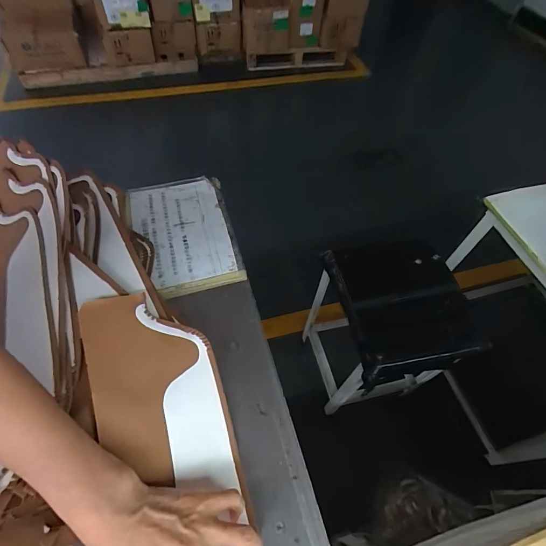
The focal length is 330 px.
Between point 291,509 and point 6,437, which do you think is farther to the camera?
point 291,509

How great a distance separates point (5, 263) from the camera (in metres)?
0.480

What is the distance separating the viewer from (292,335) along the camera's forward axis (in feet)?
4.674

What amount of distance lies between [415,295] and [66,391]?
2.591 ft

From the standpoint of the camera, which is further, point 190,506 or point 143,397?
point 143,397

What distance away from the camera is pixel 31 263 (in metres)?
0.459

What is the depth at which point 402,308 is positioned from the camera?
92.9 centimetres

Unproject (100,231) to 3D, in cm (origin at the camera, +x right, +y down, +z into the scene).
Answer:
(-23.0, -5.5, 44.7)

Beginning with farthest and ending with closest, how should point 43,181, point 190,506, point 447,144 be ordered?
1. point 447,144
2. point 43,181
3. point 190,506

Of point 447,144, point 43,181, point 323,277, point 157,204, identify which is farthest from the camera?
point 447,144

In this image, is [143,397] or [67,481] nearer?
[67,481]

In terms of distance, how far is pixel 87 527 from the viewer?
257 millimetres

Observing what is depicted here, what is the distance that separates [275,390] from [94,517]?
0.684ft

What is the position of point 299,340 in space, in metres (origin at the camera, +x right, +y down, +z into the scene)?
(0.112, 0.282, 1.409)

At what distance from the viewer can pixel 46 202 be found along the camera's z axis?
434 mm

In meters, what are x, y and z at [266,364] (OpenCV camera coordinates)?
(-0.008, 0.114, 0.419)

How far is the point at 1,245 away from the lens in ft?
1.571

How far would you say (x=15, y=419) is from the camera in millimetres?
255

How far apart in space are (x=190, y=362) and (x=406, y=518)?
0.676 meters

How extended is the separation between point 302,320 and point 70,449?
120.6 cm

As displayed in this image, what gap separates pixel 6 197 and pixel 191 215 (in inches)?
10.15

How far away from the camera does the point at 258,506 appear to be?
1.137ft

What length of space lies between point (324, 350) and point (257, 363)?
0.924 meters
